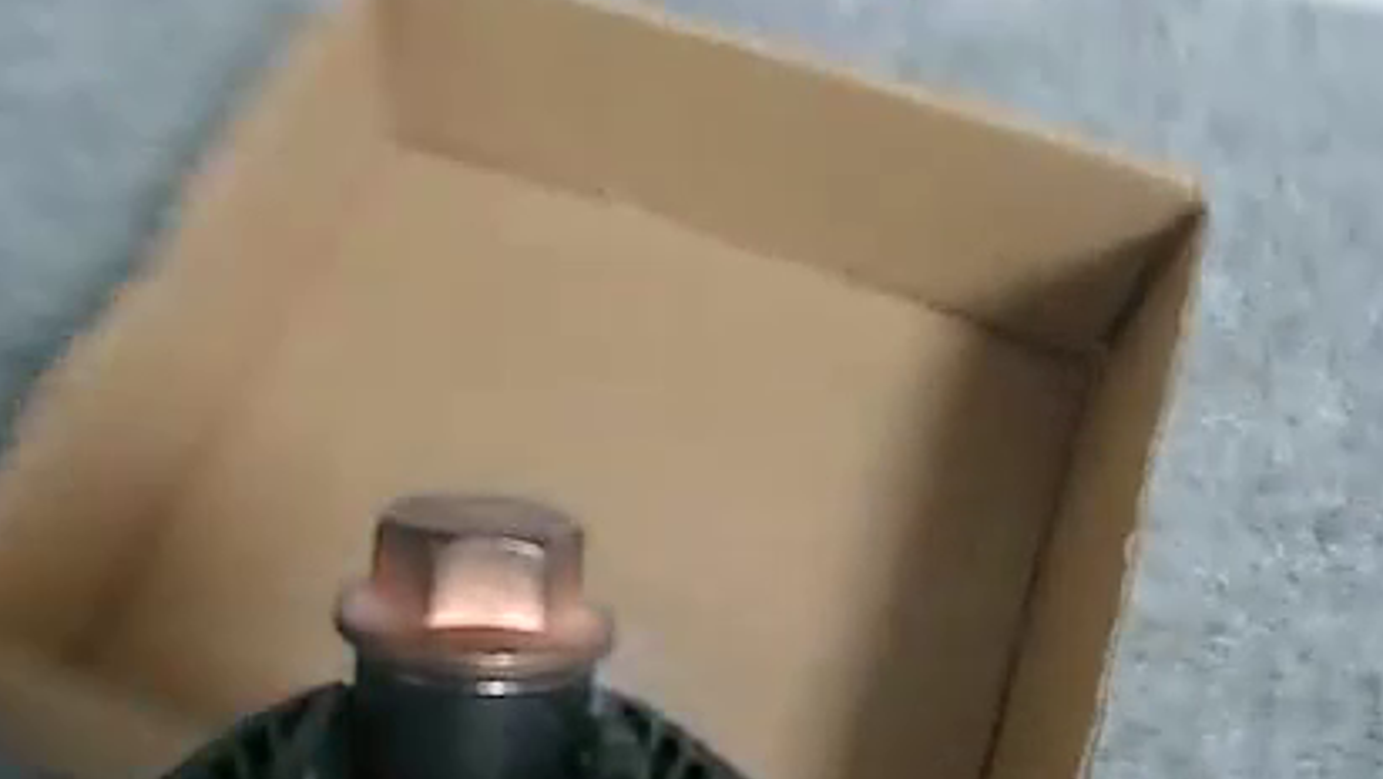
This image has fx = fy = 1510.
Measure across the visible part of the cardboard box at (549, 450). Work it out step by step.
Physical size ≈ 16.2 cm
Edge pixels: (102, 322), (1115, 612)
Size in the image = √((1115 − 102)² + (612 − 322)²) = 1054 px
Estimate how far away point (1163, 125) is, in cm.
33.8
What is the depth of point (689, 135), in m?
0.299
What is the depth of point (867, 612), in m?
0.271
